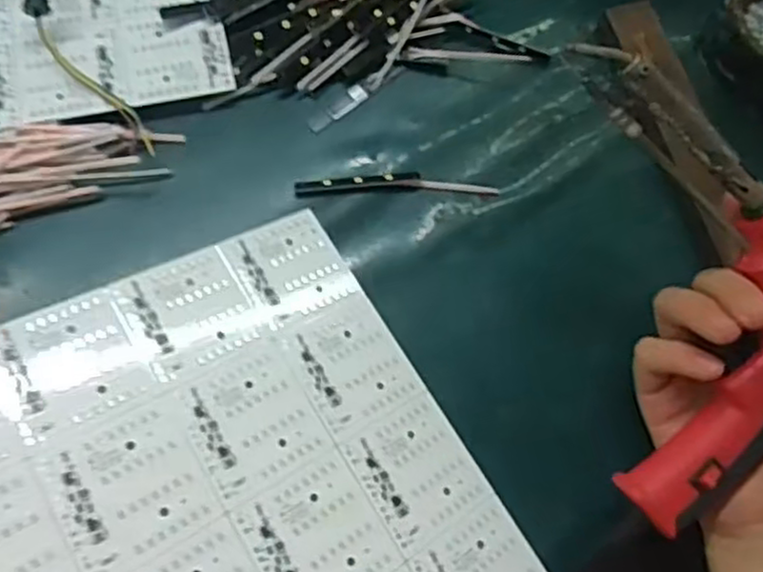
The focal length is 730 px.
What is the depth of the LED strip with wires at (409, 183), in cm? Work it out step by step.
Endpoints: (293, 189), (495, 187)
Actual size ~ 10.9 cm
Size in the image = sqrt((495 - 293)**2 + (189 - 187)**2) = 202 px
Depth = focal length * actual size / size in the image = 730 * 10.9 / 202 = 39.4 cm
